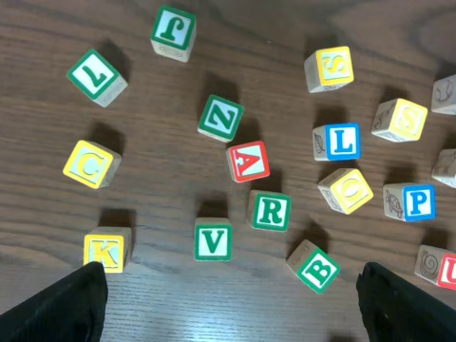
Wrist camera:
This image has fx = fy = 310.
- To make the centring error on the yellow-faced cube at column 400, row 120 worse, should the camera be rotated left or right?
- Left.
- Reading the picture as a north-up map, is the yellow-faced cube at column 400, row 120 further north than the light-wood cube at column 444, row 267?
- Yes.
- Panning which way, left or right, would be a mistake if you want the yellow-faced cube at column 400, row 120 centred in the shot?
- Left.
